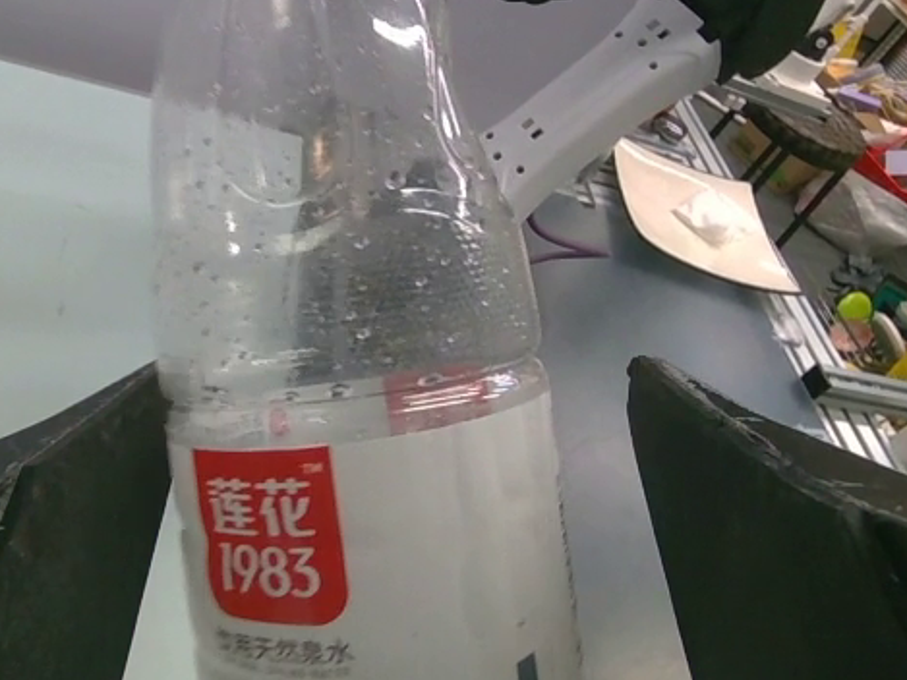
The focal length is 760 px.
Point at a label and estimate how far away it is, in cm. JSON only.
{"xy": [381, 595], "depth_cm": 10.9}
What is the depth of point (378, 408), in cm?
10.3
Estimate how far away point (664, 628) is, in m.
0.52
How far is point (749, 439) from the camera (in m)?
0.10
